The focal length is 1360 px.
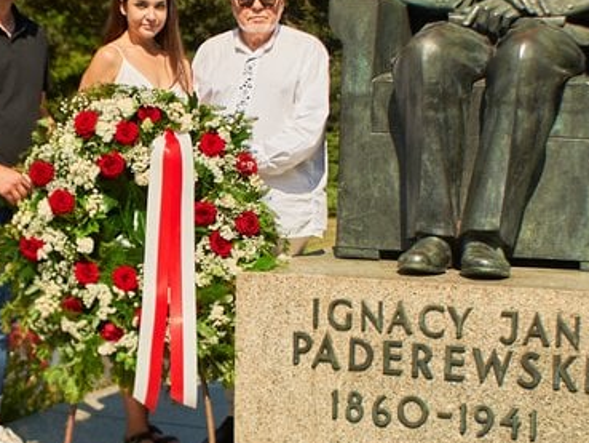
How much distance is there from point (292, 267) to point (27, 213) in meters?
0.94

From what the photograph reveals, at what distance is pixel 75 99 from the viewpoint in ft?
15.5

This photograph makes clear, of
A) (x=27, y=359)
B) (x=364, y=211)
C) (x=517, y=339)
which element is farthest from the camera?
(x=27, y=359)

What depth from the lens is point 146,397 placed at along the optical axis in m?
4.58

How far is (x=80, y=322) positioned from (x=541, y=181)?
5.63 feet

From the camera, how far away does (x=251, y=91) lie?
16.7 feet

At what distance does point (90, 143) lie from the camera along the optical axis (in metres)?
4.62

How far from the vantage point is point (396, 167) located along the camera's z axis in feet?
16.7

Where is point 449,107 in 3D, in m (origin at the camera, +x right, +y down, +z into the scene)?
(0.54, -0.40, 4.81)

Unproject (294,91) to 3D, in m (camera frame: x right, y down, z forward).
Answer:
(0.00, -0.48, 5.06)

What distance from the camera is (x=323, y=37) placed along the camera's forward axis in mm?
21014

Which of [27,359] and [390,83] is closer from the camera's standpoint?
[390,83]

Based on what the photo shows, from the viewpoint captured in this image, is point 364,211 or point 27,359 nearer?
point 364,211

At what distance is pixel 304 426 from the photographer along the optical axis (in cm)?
461

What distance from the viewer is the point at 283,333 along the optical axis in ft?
15.1

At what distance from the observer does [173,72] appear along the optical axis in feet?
16.8

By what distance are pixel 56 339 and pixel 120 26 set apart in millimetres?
1237

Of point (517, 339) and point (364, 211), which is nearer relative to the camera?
point (517, 339)

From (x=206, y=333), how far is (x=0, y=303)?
764 mm

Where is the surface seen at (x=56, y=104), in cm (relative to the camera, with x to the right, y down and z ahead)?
(-88, -43, 498)

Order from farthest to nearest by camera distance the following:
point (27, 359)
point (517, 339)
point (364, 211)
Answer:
point (27, 359)
point (364, 211)
point (517, 339)

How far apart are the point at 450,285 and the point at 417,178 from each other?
0.52 metres

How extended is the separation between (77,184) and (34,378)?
7.66 feet
